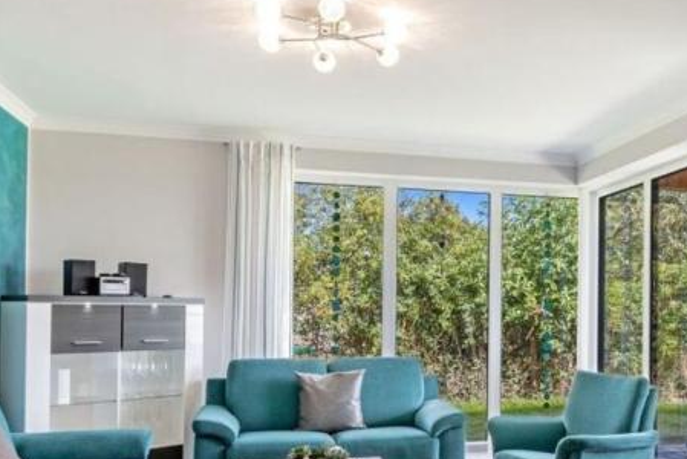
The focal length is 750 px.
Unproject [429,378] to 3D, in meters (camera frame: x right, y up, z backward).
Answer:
(0.66, -1.13, -5.58)

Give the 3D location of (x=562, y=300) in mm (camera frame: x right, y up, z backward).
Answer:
(1876, -606, -6183)

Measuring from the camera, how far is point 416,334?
237 inches

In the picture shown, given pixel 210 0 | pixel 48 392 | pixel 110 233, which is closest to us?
pixel 210 0

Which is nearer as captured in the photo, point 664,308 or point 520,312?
point 664,308

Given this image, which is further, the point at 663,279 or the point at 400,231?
the point at 400,231

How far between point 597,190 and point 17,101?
166 inches

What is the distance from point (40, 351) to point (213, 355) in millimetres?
1254

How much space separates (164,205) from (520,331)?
2.94m

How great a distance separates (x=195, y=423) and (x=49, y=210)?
200 cm

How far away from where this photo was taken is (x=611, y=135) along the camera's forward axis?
5.39 meters

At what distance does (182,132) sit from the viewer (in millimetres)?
5821

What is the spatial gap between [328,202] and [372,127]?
31.4 inches

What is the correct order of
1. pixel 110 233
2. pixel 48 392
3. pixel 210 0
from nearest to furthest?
pixel 210 0
pixel 48 392
pixel 110 233

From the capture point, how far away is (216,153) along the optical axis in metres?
5.88

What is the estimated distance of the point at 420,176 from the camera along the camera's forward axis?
605 cm

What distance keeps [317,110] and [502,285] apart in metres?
2.15

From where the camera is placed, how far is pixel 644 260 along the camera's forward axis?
5301 mm

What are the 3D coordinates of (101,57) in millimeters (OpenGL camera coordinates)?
(-1219, 880, -4364)

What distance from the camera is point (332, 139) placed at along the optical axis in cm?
592

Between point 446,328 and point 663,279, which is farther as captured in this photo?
point 446,328

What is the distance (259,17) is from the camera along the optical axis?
11.5ft

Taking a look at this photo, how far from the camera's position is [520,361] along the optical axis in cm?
612
